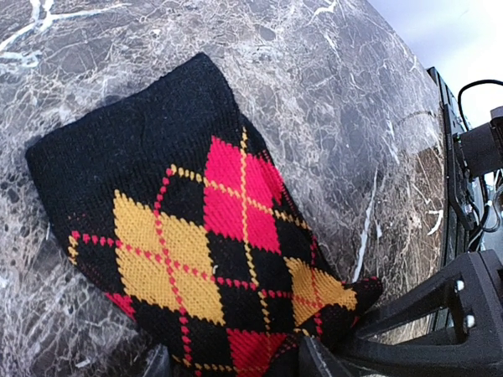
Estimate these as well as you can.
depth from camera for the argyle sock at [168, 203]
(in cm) 10.8 centimetres
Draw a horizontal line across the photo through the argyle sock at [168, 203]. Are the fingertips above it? no
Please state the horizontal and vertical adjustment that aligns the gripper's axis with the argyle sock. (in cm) left: 2.5 centimetres, up: 4.3 centimetres
